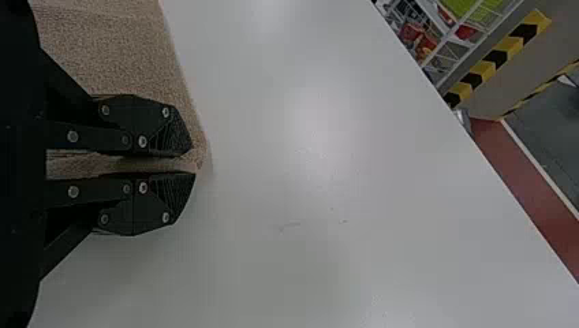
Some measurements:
the spot at pixel <490, 29> to the spot at pixel <546, 59> dist (mm): 912
the spot at pixel <448, 239> depth (mm): 275
range to the spot at pixel <490, 29> (mm): 1501
larger camera distance the spot at pixel <546, 59> or the spot at pixel <120, 127>: spot at pixel <546, 59>
